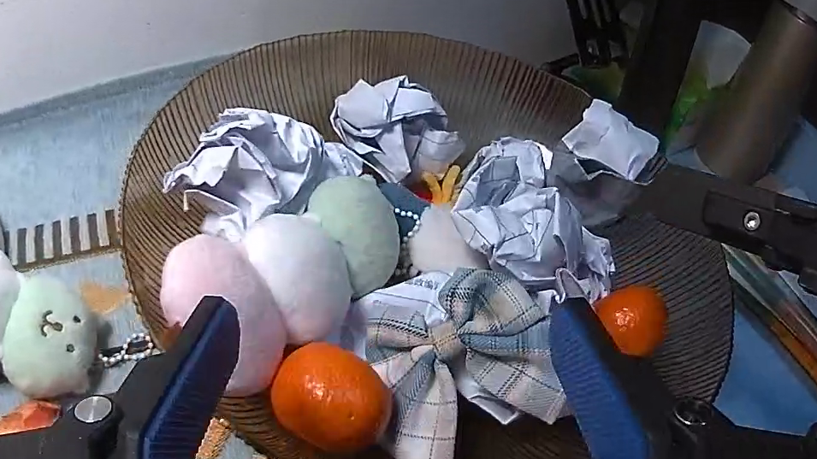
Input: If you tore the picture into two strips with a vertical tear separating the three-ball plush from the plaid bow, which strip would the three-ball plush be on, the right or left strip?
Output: left
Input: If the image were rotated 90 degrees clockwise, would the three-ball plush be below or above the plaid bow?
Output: above
